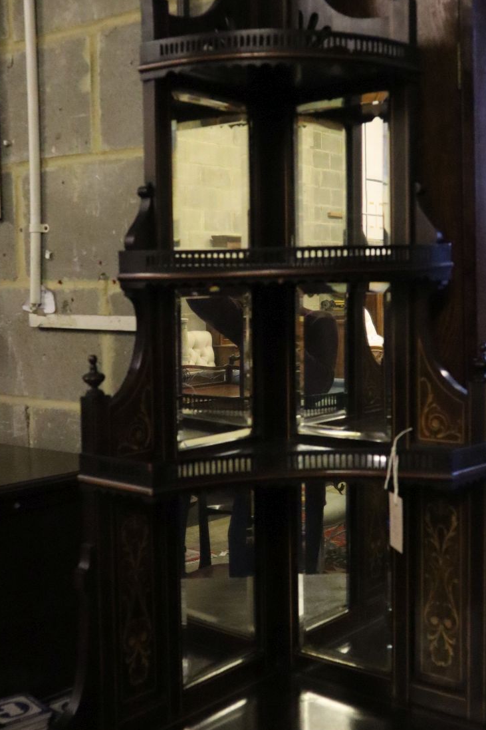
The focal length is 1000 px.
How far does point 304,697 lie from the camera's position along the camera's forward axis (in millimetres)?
1812

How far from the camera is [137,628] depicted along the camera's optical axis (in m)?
1.70

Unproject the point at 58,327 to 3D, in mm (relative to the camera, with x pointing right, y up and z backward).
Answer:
(-455, 92, -2479)

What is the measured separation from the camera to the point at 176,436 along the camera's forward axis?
171 cm

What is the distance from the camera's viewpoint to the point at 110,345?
7.78 ft

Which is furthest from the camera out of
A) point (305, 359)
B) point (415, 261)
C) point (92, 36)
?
point (92, 36)

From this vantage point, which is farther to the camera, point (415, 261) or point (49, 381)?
point (49, 381)

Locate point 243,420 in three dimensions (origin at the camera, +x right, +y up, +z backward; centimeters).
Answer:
(0, -10, -186)

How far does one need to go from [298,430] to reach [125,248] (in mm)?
494

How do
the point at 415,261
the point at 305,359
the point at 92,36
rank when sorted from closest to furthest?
the point at 415,261, the point at 305,359, the point at 92,36

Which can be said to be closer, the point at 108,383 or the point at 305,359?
the point at 305,359

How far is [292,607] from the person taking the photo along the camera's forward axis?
191 centimetres

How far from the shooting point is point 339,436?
180cm

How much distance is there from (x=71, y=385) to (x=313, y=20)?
1.13m

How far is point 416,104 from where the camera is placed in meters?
1.67

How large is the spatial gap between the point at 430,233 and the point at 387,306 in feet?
0.52

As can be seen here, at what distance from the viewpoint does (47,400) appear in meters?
2.56

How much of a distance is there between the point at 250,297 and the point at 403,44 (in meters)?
0.52

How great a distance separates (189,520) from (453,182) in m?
0.75

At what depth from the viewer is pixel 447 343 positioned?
1.72 metres

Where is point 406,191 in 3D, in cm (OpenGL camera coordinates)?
(27, 29, -165)

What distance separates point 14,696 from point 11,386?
0.85 metres
